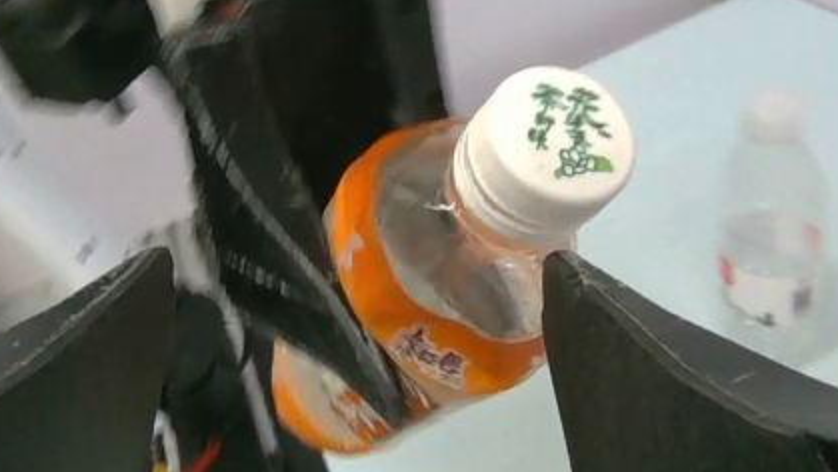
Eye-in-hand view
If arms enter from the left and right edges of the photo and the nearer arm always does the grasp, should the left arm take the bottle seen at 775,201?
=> no
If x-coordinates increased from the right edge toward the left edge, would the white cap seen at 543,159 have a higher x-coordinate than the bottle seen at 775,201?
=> yes
